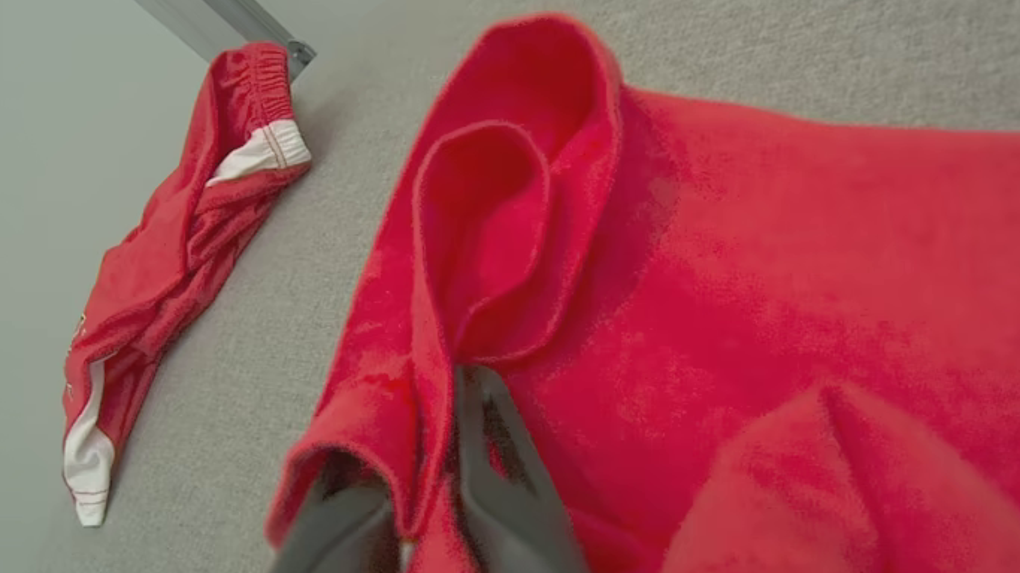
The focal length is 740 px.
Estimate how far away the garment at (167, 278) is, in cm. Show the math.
Actual size ≈ 23.8 cm
Edges: (63, 466), (286, 67)
Apparent size = √((286 − 63)² + (466 − 67)²) = 457 px
Depth = focal length × actual size ÷ apparent size = 740 × 23.8 ÷ 457 = 38.5 cm
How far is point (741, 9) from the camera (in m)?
0.233
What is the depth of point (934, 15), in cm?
18.3
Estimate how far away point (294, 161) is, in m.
0.390
